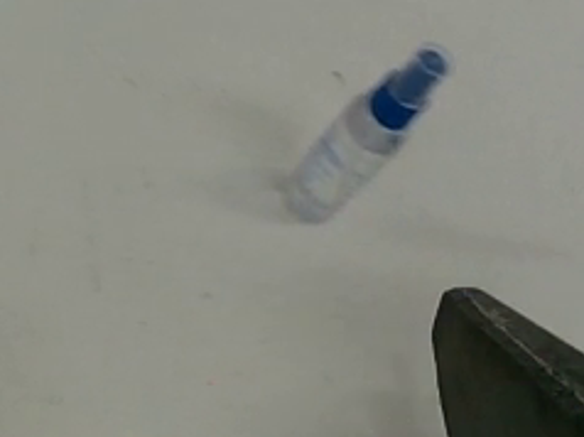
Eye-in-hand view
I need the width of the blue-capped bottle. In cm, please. approx. 2.9cm
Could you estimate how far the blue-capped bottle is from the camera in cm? approx. 43.4cm
